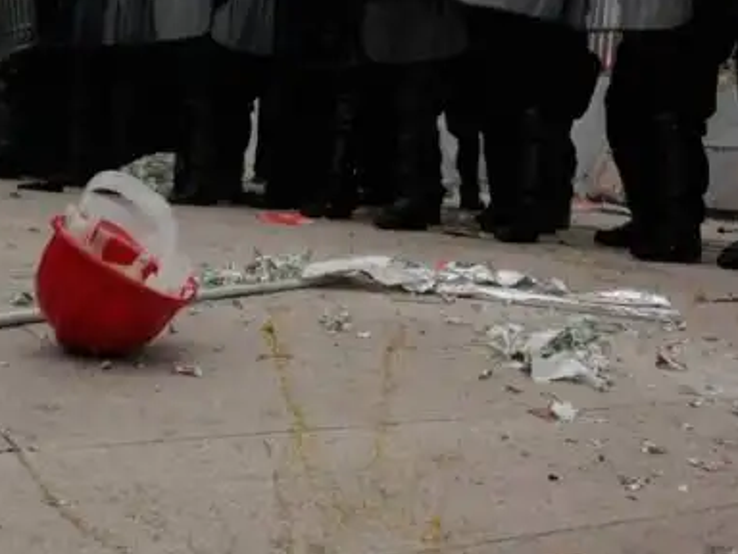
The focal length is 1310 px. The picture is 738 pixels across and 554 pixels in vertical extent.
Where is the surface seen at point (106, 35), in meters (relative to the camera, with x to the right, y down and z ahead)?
(-1.88, -1.73, 9.20)

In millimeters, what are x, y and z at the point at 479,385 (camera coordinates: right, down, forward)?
(320, 317, 3917)

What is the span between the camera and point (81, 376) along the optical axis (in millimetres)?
3620

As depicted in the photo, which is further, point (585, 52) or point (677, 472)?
point (585, 52)

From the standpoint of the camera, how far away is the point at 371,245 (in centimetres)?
702

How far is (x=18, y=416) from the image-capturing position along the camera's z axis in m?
3.15

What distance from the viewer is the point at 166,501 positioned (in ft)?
8.76

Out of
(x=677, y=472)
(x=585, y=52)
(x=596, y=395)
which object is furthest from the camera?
(x=585, y=52)

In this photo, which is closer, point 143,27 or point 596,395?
point 596,395

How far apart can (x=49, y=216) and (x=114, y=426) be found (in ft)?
15.7

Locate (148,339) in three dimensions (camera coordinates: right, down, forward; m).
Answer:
(-0.65, 0.18, 3.82)

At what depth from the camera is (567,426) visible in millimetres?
3536

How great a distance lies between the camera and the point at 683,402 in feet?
12.8

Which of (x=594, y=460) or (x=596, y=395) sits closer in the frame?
(x=594, y=460)

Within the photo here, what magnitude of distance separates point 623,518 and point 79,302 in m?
1.61

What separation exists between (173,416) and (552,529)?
3.43 feet

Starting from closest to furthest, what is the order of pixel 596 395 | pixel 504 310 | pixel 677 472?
pixel 677 472, pixel 596 395, pixel 504 310

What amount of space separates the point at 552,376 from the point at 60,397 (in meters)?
1.51

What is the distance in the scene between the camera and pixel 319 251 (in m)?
6.62

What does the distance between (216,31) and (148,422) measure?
18.4ft

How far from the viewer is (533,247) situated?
24.3 feet

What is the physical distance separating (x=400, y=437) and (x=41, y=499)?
40.0 inches

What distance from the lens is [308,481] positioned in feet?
9.51
